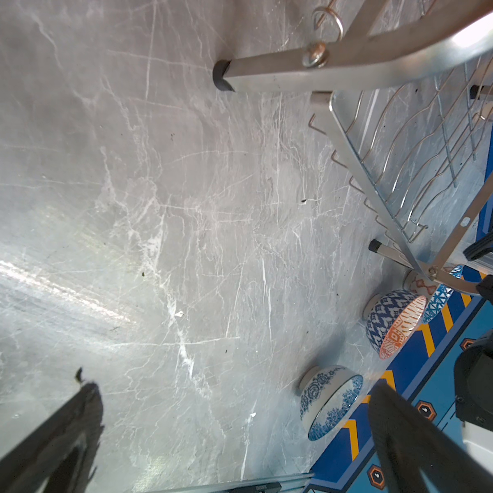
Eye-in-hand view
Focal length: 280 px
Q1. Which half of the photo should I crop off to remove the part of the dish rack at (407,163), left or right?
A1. right

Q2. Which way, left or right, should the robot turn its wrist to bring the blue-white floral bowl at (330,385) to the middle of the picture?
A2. right

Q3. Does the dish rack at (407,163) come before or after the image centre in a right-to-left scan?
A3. before

